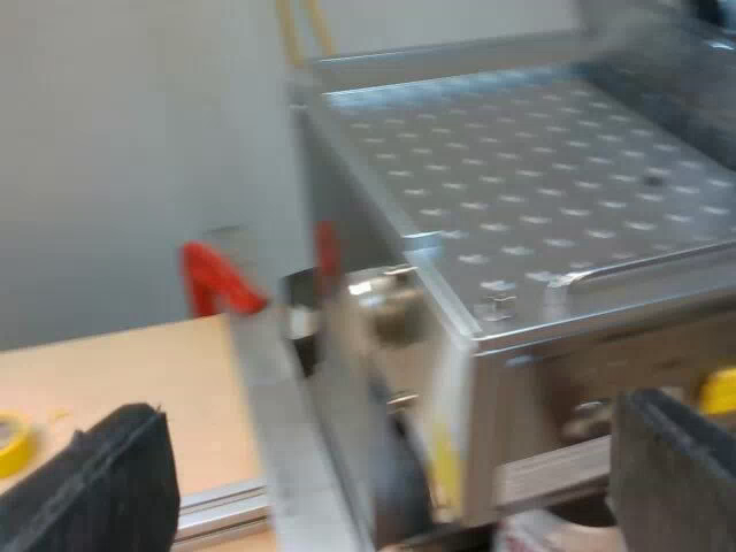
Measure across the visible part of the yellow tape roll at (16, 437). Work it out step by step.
Real size ≈ 4.6 cm
Edges: (17, 416), (17, 472)
Apparent size = 472 - 416 = 56 px
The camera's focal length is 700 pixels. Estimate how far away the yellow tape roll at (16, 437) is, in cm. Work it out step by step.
Depth = focal length * real size / apparent size = 700 * 4.6 / 56 = 57.5 cm
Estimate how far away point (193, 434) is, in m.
0.610
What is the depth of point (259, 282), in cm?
71.0
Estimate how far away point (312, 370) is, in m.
0.601
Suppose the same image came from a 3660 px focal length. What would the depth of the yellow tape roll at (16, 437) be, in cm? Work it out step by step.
Depth = focal length * real size / apparent size = 3660 * 4.6 / 56 = 300.6 cm
